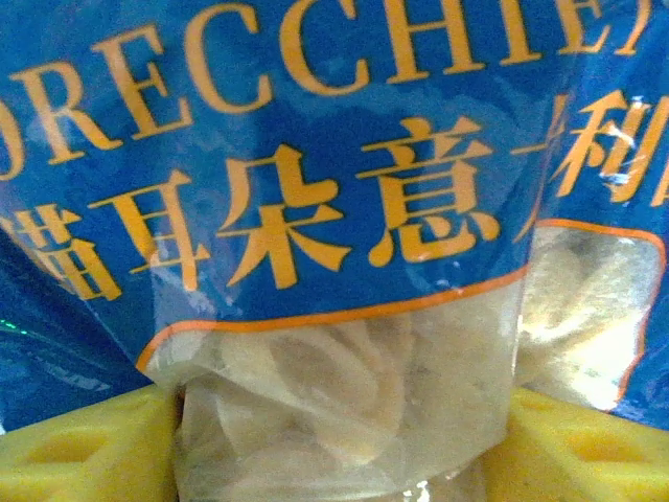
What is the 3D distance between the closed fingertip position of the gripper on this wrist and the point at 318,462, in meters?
0.02

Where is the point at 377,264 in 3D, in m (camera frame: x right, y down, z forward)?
(0.008, 0.002, 0.063)

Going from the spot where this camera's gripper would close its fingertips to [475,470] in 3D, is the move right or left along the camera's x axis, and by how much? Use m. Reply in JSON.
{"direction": "right", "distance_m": 0.029}

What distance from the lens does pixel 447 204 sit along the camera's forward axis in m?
0.06

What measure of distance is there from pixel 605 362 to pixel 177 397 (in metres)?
0.09

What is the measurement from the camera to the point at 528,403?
0.08 meters

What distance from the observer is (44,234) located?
63 millimetres

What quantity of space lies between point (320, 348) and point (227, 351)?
0.59 inches

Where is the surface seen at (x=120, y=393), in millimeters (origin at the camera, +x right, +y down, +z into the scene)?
(-42, 28, 81)

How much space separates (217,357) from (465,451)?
0.05 metres

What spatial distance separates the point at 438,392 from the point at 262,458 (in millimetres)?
32

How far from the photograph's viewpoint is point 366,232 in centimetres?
6.1

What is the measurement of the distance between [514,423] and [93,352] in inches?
3.14

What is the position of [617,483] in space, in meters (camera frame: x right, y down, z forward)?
(0.039, 0.031, 0.055)

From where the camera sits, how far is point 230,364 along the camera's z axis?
67 millimetres

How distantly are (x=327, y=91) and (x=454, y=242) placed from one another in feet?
0.09

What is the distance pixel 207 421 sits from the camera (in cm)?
7.2

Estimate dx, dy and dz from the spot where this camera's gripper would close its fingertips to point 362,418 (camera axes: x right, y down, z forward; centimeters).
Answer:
(0.5, -0.7, -2.4)

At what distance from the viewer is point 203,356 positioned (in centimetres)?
6.7

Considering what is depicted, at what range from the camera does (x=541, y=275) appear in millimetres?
73

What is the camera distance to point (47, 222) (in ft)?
0.20
